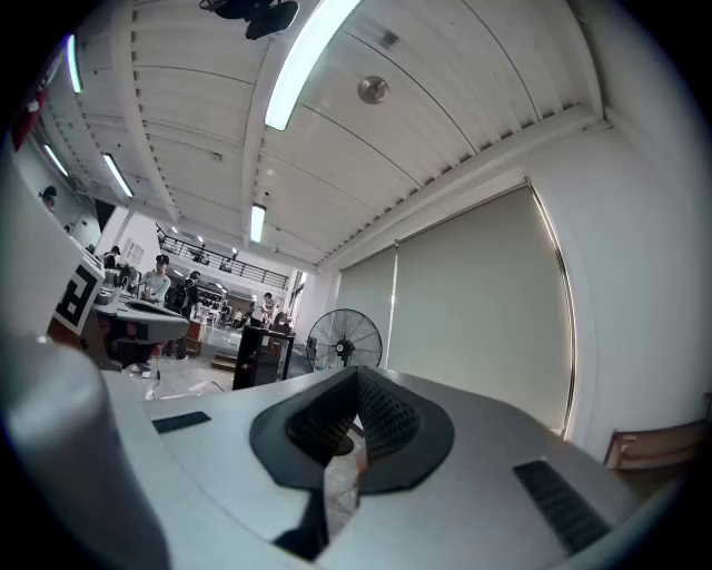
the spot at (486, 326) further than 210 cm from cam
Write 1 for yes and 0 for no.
0
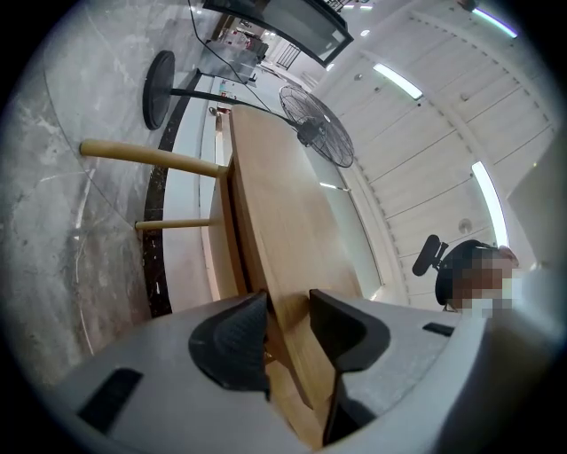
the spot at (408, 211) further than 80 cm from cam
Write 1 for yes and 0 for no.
1
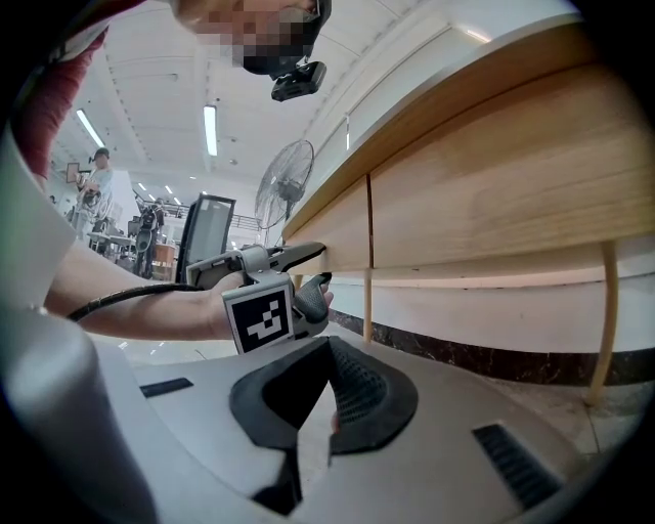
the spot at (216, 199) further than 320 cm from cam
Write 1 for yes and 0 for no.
0
